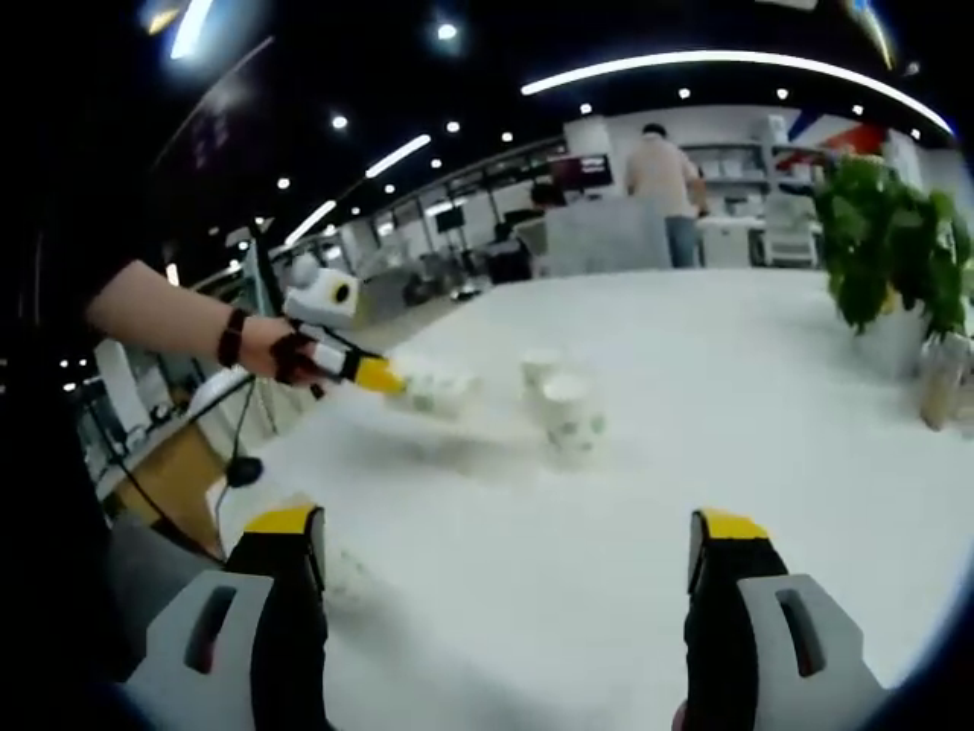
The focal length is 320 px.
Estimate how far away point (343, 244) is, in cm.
509.0
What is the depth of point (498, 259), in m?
4.487
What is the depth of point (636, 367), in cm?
44.6
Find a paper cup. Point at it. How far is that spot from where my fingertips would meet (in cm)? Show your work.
Where the fingertips would meet: at (529, 503), depth: about 12.8 cm
Paper cup: at (572, 419), depth: about 27.8 cm
Ahead = object depth - fingertip depth = 27.8 - 12.8 = 15.0 cm
Right of the fingertips: about 5.0 cm
Down from the fingertips: about -1.3 cm
Distance = sqrt(ahead^2 + right^2 + down^2) = sqrt(15.0^2 + 5.0^2 + (-1.3)^2) = 15.9 cm
